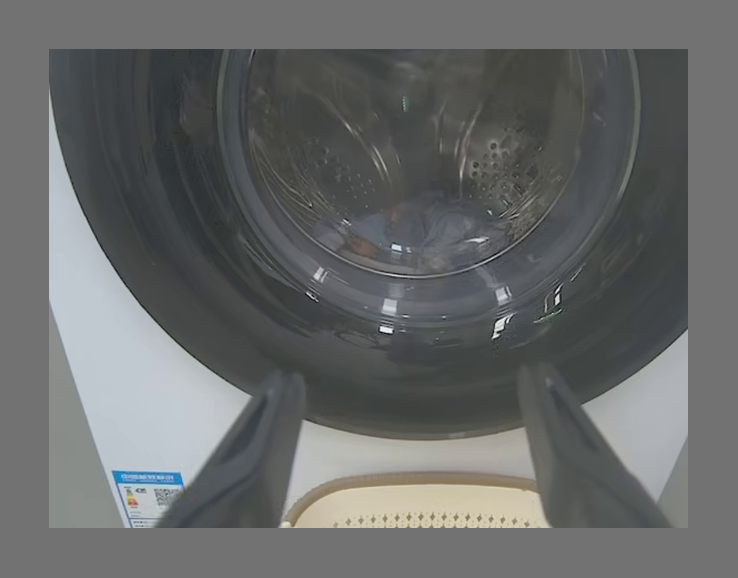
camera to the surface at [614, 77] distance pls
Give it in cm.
34.7 centimetres
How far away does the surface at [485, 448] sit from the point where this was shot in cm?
51.6 centimetres
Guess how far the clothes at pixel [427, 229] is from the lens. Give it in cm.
44.2 centimetres
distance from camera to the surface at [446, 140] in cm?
40.9 centimetres
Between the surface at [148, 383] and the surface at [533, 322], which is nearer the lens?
the surface at [533, 322]
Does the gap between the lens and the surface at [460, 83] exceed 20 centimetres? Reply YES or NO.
YES
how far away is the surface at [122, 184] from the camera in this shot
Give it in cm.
36.2 centimetres
